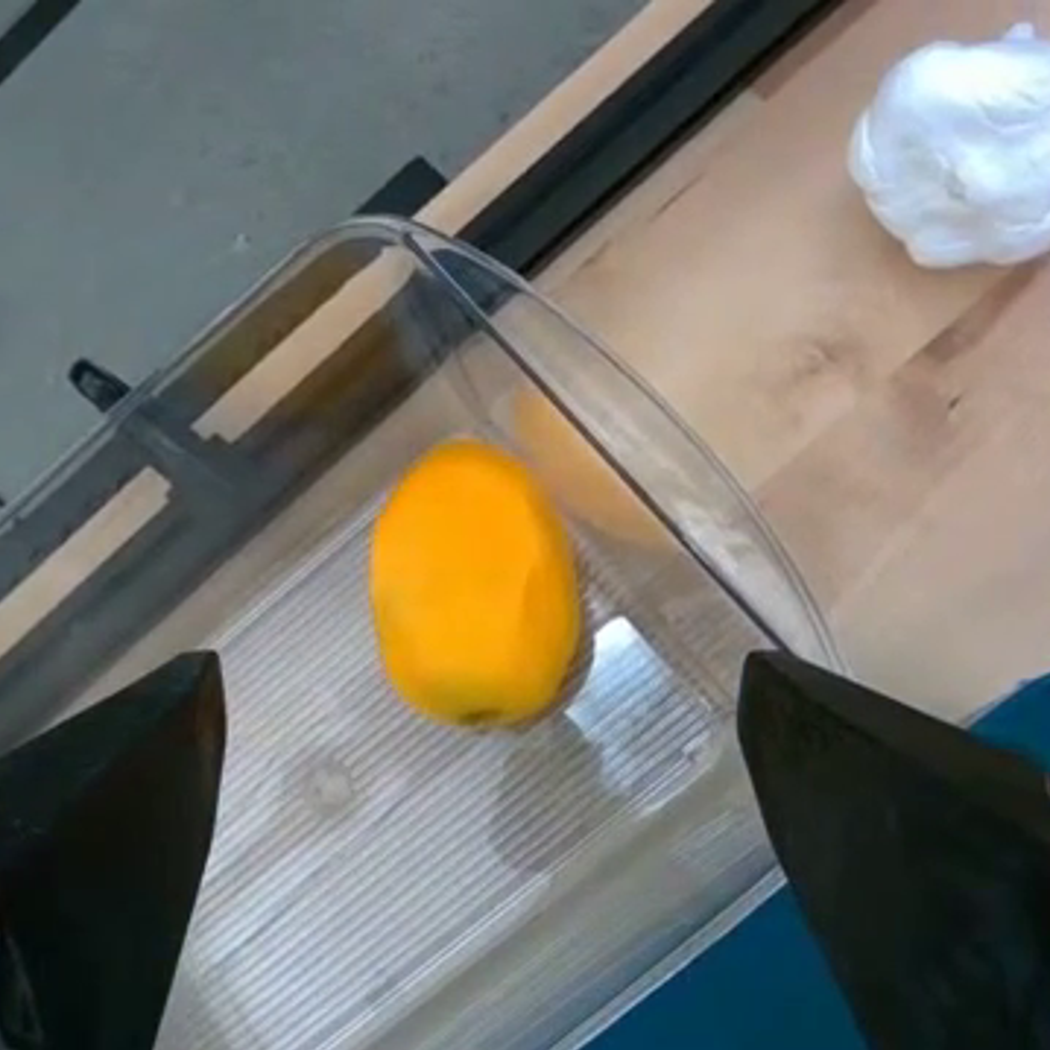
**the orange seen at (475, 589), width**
5.1 centimeters

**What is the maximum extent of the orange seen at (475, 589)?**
7.2 centimeters

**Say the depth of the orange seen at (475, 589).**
22.8 centimeters

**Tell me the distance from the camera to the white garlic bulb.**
22.5 centimeters

